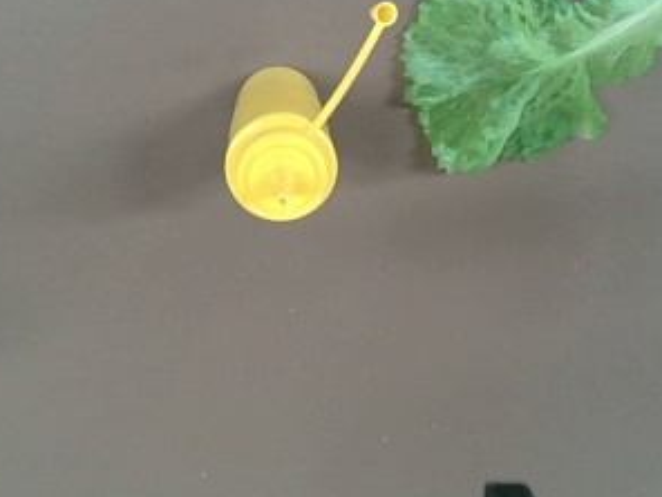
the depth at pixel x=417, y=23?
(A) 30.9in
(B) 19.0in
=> B
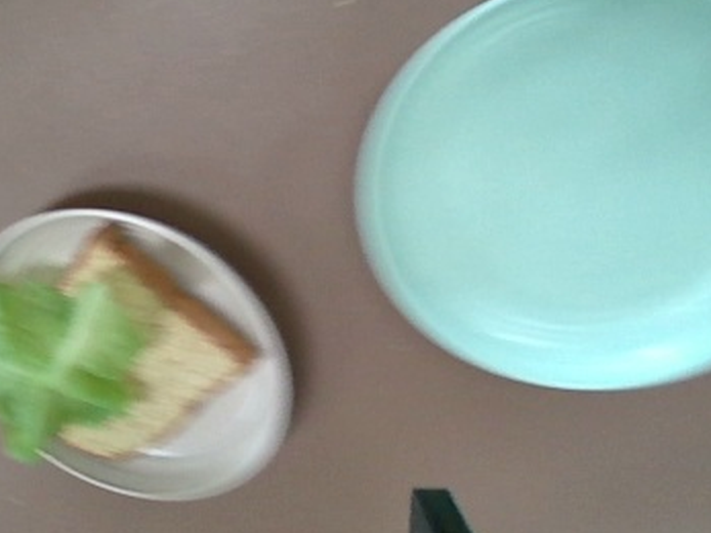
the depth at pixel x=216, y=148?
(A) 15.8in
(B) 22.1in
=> A
